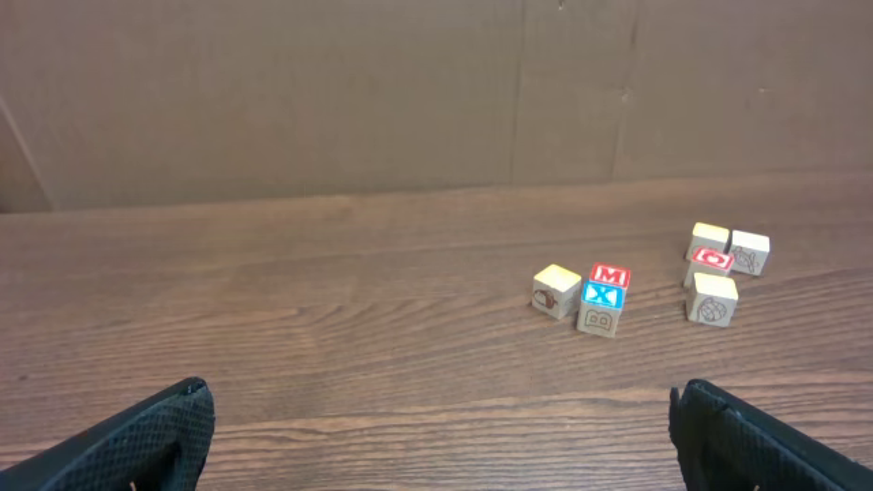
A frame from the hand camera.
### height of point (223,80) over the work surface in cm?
14.9 cm.

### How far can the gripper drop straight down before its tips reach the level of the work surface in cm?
16.6 cm.

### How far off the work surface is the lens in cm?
24.3 cm.

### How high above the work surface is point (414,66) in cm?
15.8 cm.

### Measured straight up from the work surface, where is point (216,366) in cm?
0.0 cm.

